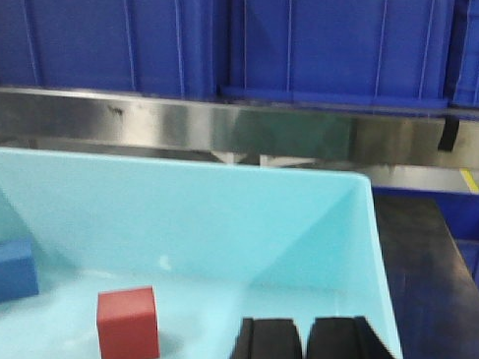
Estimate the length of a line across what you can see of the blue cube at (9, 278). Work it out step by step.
Actual size ~ 4.3 cm
Edges: (4, 242), (13, 299)
Size in the image = sqrt((13 - 4)**2 + (299 - 242)**2) = 58 px
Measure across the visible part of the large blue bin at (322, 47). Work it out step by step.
Actual size ~ 31.9 cm
Edges: (231, 44), (446, 53)
Size in the image = sqrt((446 - 231)**2 + (53 - 44)**2) = 215 px
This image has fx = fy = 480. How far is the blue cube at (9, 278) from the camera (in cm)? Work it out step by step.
Depth = focal length * actual size / size in the image = 480 * 4.3 / 58 = 35.6 cm
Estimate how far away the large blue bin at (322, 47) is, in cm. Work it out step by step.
Depth = focal length * actual size / size in the image = 480 * 31.9 / 215 = 71.2 cm
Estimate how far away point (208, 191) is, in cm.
38.1
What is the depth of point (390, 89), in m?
0.737
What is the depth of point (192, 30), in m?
0.629
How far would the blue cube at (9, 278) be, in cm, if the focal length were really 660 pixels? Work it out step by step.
Depth = focal length * actual size / size in the image = 660 * 4.3 / 58 = 48.9 cm
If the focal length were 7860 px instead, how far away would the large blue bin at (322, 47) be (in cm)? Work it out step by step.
Depth = focal length * actual size / size in the image = 7860 * 31.9 / 215 = 1166.2 cm
